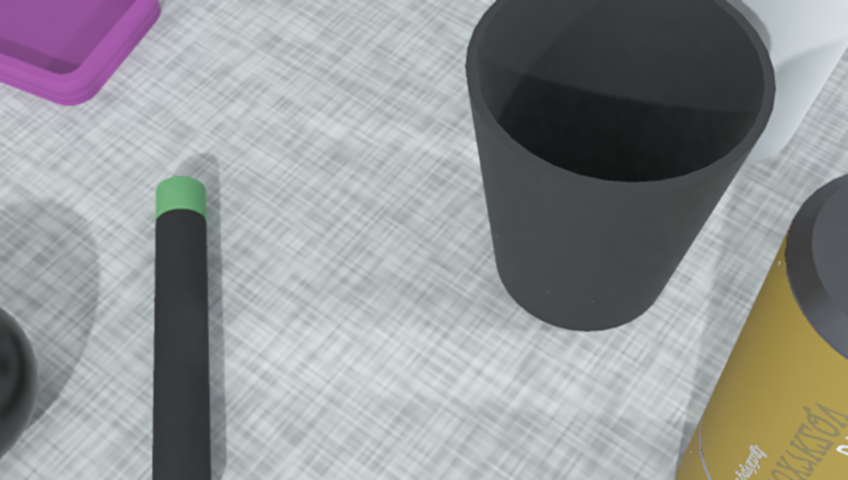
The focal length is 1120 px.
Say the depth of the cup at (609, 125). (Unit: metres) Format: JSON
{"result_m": 0.37}
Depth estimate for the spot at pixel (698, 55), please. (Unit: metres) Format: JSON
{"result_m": 0.33}
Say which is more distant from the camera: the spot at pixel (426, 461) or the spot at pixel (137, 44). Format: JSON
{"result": "spot at pixel (137, 44)"}
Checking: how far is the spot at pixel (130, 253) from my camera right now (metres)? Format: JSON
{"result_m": 0.38}
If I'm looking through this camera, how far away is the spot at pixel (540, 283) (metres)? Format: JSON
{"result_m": 0.34}
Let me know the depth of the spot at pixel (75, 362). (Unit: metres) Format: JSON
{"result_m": 0.36}
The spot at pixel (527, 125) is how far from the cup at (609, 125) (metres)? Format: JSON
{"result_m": 0.03}
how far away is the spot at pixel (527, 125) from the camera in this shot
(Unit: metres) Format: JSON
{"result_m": 0.36}
